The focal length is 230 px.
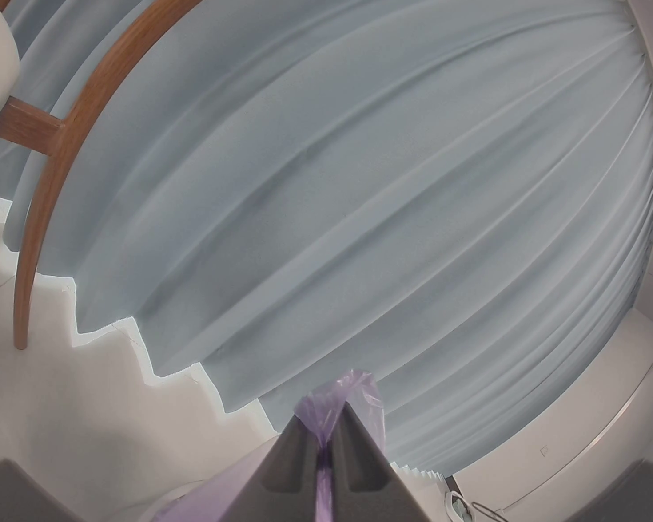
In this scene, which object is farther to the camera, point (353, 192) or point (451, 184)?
point (451, 184)

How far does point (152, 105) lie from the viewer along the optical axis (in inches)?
8.98

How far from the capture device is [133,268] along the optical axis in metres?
0.318

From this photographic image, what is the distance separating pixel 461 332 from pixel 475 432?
1.058 m

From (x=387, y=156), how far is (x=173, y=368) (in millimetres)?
592

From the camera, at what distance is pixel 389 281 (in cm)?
42.7

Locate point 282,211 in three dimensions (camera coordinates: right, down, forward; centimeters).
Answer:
(-6.9, -8.0, 35.9)

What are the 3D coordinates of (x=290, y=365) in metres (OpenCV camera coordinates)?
(-0.073, 0.215, 0.442)

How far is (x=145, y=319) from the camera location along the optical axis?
0.398 m

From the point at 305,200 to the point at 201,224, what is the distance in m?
0.176

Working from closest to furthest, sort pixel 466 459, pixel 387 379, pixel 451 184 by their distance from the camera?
pixel 451 184
pixel 387 379
pixel 466 459

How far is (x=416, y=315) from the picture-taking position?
1.679ft

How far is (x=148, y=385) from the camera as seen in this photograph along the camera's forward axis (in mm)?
403

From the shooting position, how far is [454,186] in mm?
432

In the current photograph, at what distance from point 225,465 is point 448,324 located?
661 millimetres

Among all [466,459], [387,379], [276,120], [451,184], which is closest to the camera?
[276,120]

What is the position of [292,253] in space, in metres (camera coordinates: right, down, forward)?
(-0.053, -0.012, 0.356)

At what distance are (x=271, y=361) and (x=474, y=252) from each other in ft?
1.742

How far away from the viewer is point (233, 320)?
408 mm

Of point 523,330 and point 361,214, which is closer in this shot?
point 361,214

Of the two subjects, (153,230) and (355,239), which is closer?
(153,230)

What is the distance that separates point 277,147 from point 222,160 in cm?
8.8

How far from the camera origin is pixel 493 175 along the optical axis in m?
0.417
